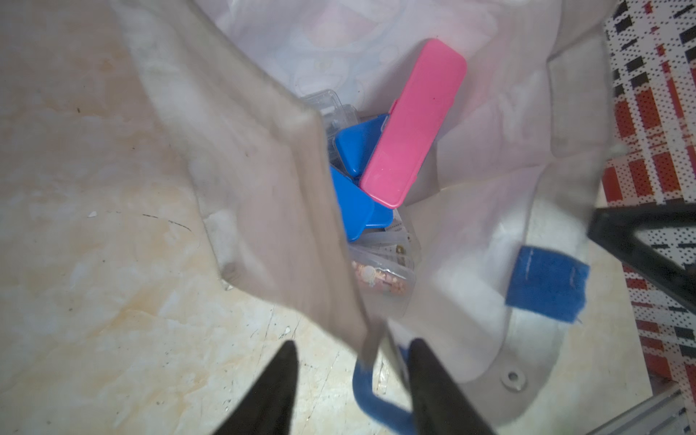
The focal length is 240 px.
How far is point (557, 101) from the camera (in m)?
0.15
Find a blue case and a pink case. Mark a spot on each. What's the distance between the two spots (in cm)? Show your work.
Blue case: at (356, 139), depth ≈ 25.7 cm
Pink case: at (424, 103), depth ≈ 23.6 cm
Difference across the image ≈ 7.0 cm
Depth difference = 25.7 − 23.6 = 2.1 cm
Distance = √(difference across the image² + depth difference²) = √(7.0² + 2.1²) = 7.3 cm
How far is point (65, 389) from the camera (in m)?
0.22
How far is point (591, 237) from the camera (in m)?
0.12
